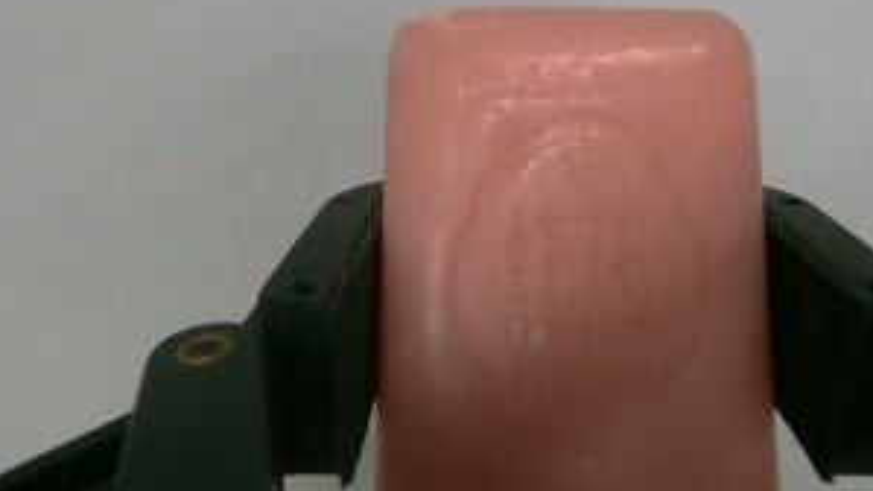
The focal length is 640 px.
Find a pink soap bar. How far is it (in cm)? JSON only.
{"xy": [576, 387], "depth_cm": 7.8}
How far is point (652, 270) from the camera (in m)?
0.079
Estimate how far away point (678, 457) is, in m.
0.077
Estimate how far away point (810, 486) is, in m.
0.136
